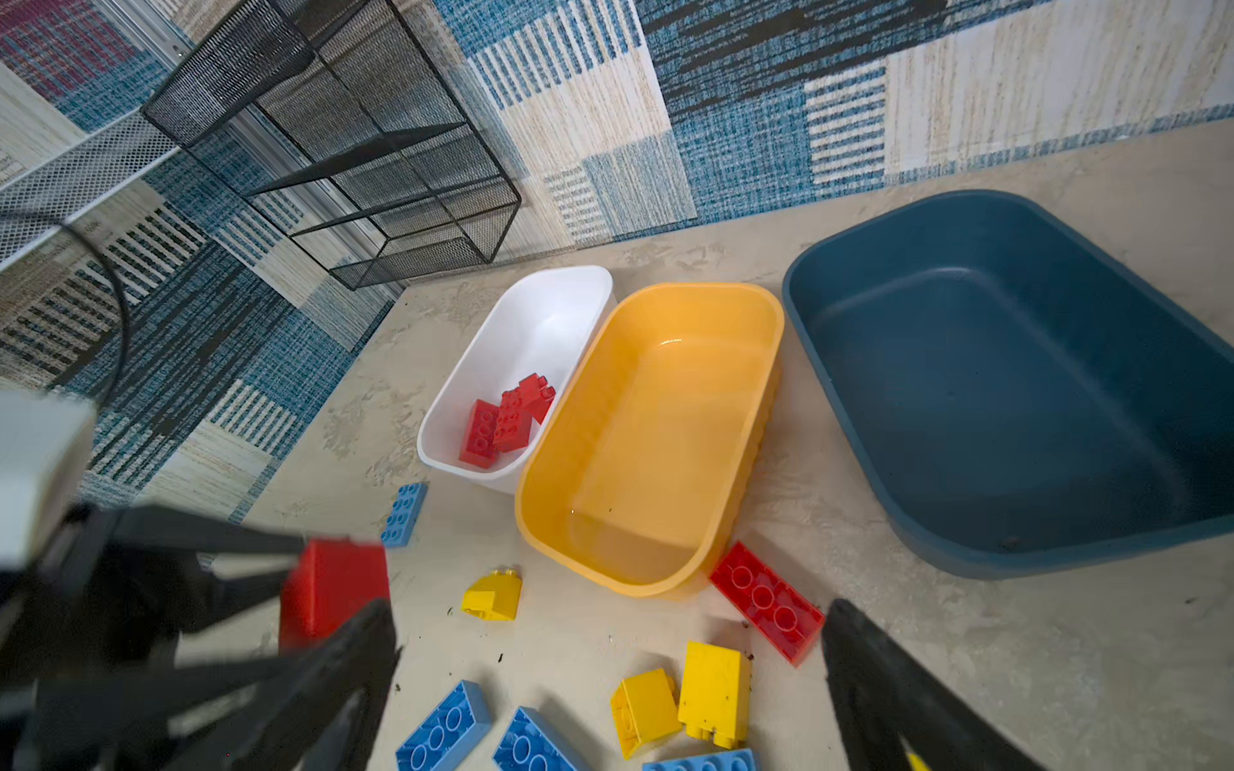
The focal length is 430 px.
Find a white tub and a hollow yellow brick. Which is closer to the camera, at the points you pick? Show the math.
White tub: at (546, 317), depth ≈ 55.6 cm
Hollow yellow brick: at (713, 710), depth ≈ 23.7 cm
Depths: 23.7 < 55.6
Closer: hollow yellow brick
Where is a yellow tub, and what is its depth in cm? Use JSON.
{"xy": [640, 464], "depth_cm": 38.0}
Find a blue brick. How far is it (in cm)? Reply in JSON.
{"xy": [456, 726], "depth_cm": 30.1}
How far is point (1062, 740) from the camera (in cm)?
20.0
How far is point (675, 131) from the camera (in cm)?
50.3
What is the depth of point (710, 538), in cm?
25.6
